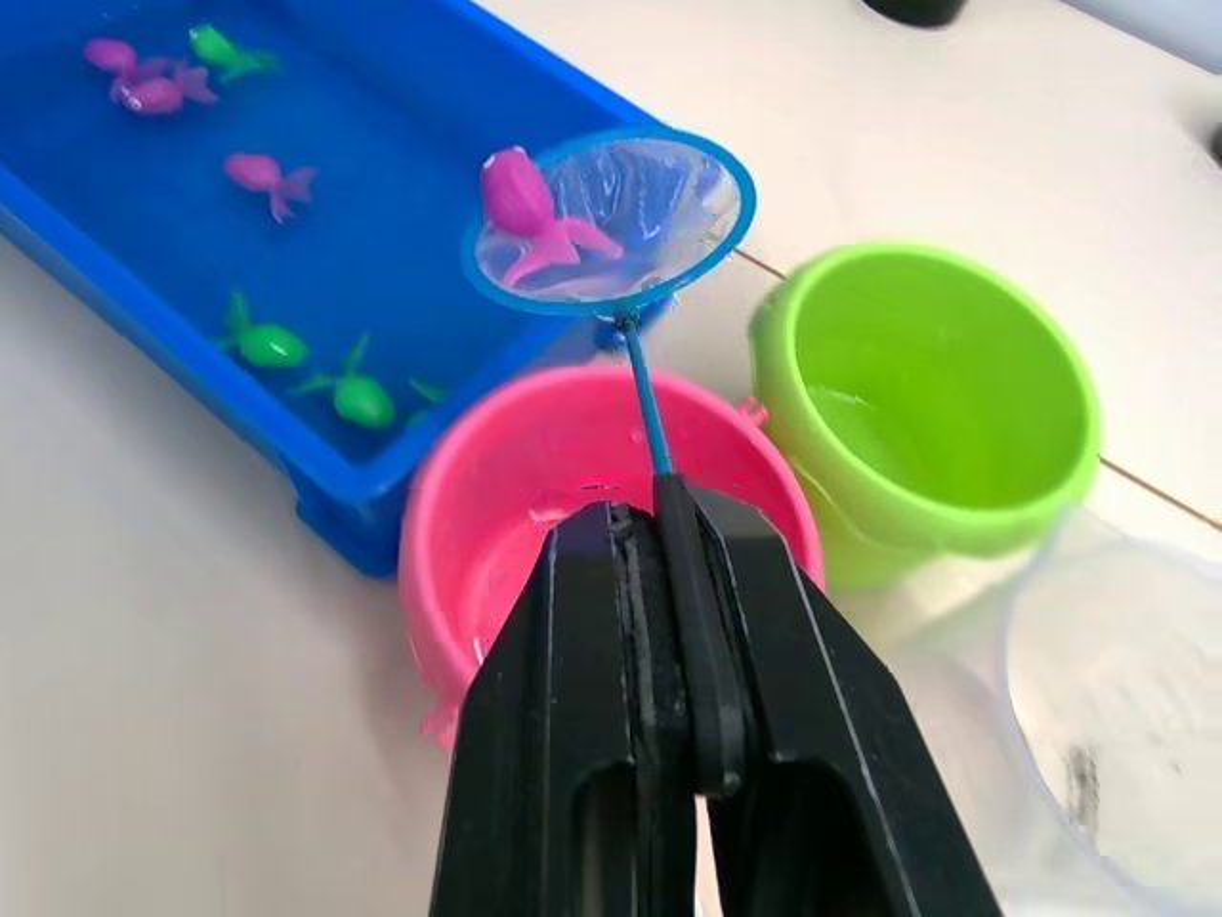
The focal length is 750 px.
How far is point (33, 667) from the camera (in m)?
0.24
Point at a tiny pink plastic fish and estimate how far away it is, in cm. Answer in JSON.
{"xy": [520, 205], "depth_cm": 20.1}
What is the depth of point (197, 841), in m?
0.22
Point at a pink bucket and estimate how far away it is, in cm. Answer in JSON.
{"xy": [554, 444], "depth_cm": 23.8}
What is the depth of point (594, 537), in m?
0.08
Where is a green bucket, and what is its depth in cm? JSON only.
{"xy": [930, 402], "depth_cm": 30.4}
